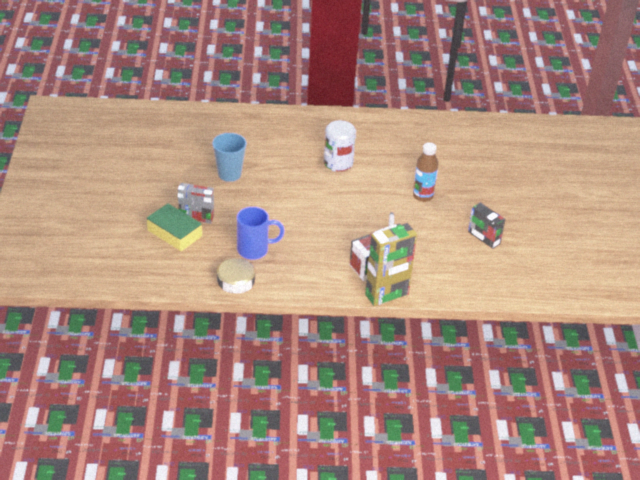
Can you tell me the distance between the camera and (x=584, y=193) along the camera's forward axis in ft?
9.61

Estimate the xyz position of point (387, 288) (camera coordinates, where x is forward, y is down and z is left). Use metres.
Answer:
(2.581, 0.106, -0.148)

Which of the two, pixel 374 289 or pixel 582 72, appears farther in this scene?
pixel 582 72

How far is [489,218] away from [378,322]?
94.7 centimetres

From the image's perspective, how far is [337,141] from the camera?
287.7cm

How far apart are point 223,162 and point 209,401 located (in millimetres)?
806

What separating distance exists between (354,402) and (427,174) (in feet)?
2.73

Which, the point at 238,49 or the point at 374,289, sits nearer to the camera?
the point at 374,289

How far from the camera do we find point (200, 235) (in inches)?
107.70

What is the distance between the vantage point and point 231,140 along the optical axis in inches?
113.85

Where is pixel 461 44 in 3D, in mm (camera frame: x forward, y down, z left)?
(4774, -791, -573)

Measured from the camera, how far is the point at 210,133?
9.967ft

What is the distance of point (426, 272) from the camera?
2690 millimetres

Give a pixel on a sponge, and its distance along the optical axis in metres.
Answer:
[174,226], 2.704 metres

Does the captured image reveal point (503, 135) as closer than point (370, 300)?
No

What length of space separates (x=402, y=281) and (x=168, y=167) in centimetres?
70.5

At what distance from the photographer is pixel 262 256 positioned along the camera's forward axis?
270.1cm

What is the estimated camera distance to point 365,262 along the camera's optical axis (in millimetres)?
2618

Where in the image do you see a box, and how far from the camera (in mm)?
(390, 264), 2533 mm
